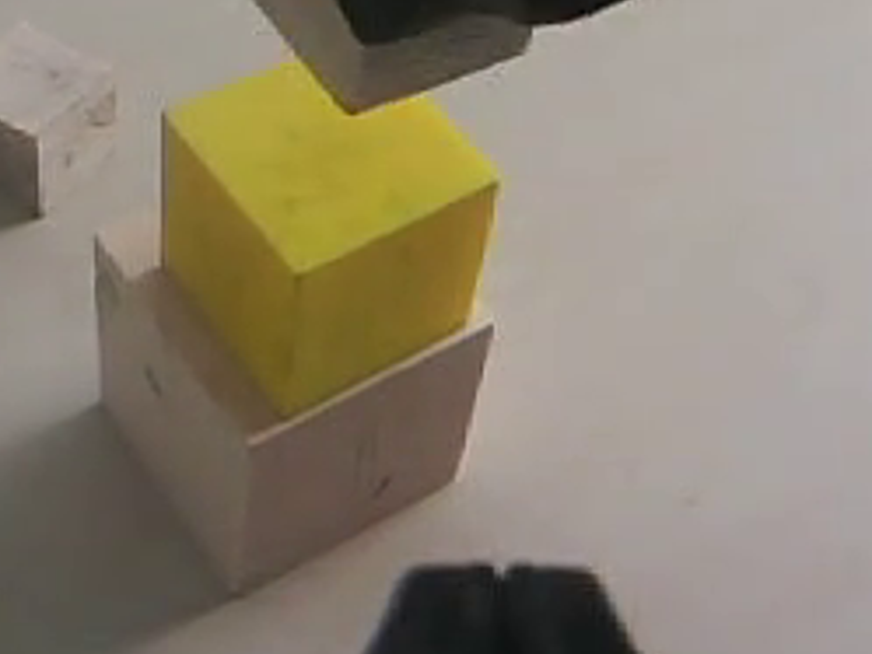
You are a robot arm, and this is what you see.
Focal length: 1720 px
Q: After a 90-degree clockwise rotation of the image, is the yellow cube at (320, 229) positioned above or below the tiny pale wood cube at (33, 103)?
A: below
Q: With x increasing rightward in the image, would sorting the list [the yellow cube at (320, 229), the tiny pale wood cube at (33, 103)] by descending x leave it unchanged?
A: yes
Q: Going from the bottom of the image toward the top, which do you get to later: the tiny pale wood cube at (33, 103) or the yellow cube at (320, 229)?
A: the tiny pale wood cube
